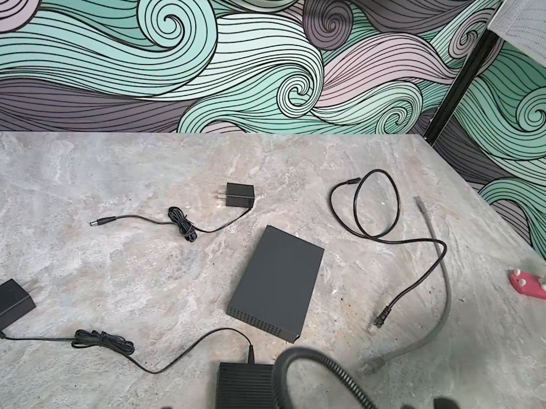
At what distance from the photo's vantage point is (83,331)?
35.3 centimetres

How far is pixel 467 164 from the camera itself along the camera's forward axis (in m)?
0.909

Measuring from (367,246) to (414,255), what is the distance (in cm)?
9.9

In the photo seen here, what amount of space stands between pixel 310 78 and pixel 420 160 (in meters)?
0.365

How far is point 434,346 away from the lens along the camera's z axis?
463mm

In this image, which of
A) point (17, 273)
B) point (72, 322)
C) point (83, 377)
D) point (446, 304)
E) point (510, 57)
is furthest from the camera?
point (510, 57)

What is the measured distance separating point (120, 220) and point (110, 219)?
0.047 ft

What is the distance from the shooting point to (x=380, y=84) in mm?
852

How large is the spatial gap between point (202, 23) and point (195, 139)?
20.1cm

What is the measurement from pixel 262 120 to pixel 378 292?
47.2 cm

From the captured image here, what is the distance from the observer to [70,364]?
35.3 centimetres

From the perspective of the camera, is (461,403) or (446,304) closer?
(461,403)

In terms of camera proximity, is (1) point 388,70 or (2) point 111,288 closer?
(2) point 111,288

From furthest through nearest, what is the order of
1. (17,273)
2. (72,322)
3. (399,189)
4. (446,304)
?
1. (399,189)
2. (446,304)
3. (17,273)
4. (72,322)

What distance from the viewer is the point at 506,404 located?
0.419 meters

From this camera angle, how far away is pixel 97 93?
63.6 cm

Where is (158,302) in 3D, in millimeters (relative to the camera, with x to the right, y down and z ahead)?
(-151, 123, 426)

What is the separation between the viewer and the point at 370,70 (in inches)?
32.09

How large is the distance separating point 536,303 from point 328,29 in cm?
66.2

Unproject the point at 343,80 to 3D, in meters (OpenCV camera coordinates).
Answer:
(0.173, -0.279, 0.807)

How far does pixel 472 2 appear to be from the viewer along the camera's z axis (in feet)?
2.563

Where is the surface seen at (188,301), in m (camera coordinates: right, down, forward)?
(-0.115, 0.125, 0.435)

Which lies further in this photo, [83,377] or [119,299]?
[119,299]
